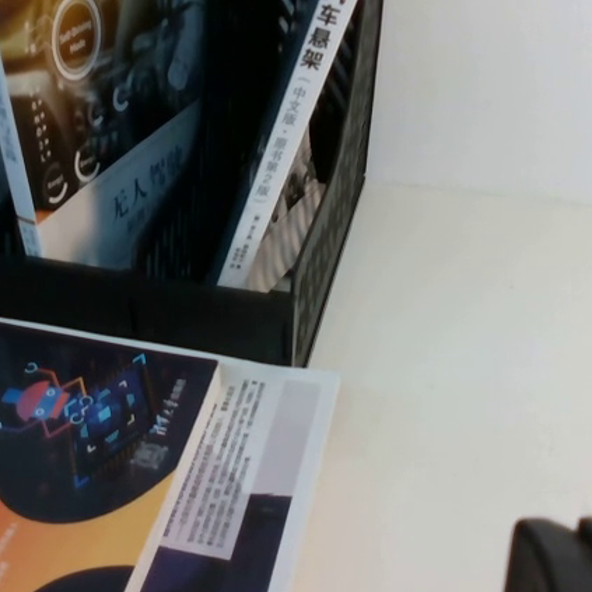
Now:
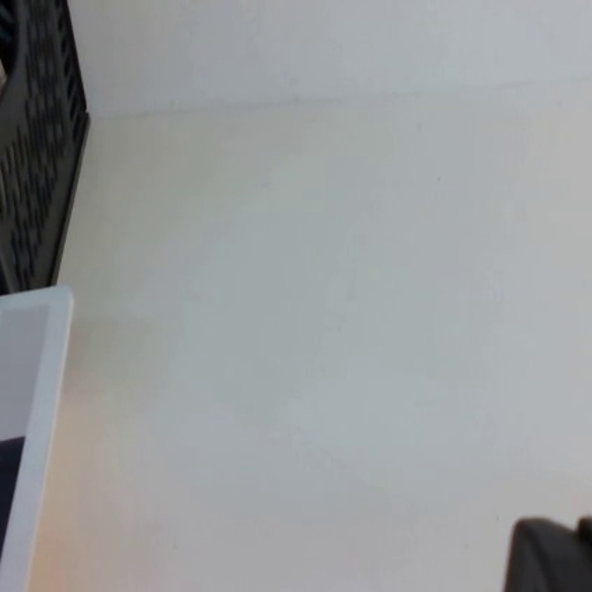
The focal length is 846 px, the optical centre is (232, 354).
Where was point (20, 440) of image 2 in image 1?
[288, 498]
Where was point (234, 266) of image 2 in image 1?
[469, 362]
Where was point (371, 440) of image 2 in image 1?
hidden
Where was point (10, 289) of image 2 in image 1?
[293, 362]
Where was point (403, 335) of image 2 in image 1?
out of view
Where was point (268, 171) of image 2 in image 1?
[516, 271]
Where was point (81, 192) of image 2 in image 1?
[348, 256]
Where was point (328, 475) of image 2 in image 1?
hidden
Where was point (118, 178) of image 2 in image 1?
[381, 248]
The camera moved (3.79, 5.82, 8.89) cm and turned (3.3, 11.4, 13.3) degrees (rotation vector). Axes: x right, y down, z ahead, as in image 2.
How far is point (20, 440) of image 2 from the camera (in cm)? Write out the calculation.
Match in image 1: (288, 498)
Lens distortion: small
With the camera's turn undone = (288, 498) rotated by (-3.3, -11.4, -13.3) degrees = (158, 551)
Shift in x = 158 − 20 = 138 px
Pixels from centre = 158 − 232 = -74 px
Depth = (focal length × move right − pixels from centre × move ahead) ÷ shift = (846 × 3.79 − (-74) × 8.89) ÷ 138 = (3206.34 − (-657.86)) ÷ 138 = 3864.2 ÷ 138 = 28.0 cm
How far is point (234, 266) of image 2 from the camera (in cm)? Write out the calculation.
Match in image 1: (469, 362)
Lens distortion: small
With the camera's turn undone = (469, 362) rotated by (-3.3, -11.4, -13.3) degrees = (298, 376)
Shift in y = 376 − 266 = 110 px
Pixels from centre = 376 − 354 = 22 px
Depth = (focal length × move down − pixels from centre × move ahead) ÷ shift = (846 × 5.82 − 22 × 8.89) ÷ 110 = (4923.72 − 195.58) ÷ 110 = 4728.14 ÷ 110 = 43.0 cm
